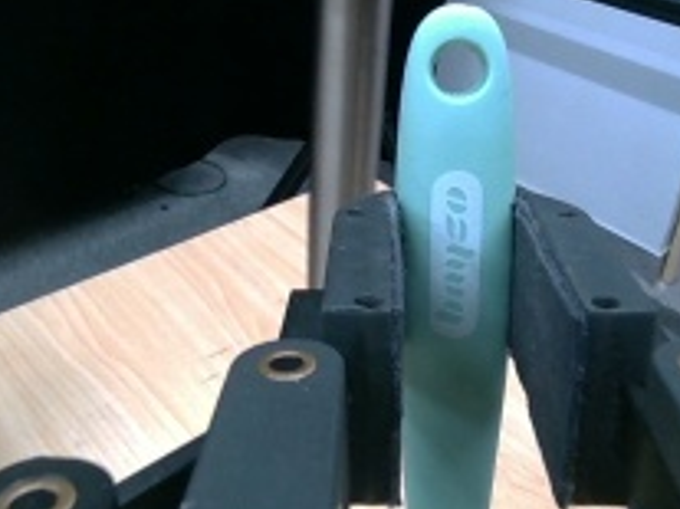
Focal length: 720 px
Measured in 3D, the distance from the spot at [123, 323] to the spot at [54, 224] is 1206 mm.
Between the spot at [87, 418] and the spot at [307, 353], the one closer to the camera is the spot at [307, 353].
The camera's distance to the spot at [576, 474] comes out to 80 mm.
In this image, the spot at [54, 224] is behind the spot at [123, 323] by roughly 1099 mm.
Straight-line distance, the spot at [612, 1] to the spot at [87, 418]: 1005 mm.
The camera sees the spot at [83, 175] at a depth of 1586 mm.
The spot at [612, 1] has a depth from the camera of 1109 mm.
